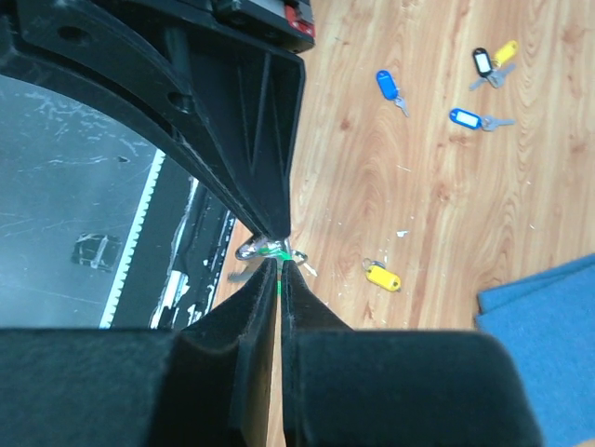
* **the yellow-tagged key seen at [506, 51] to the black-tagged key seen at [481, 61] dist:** 4 cm.
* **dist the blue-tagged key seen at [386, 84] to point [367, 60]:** 5 cm.
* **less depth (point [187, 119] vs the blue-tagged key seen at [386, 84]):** Point [187, 119].
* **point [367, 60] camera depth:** 54 cm.
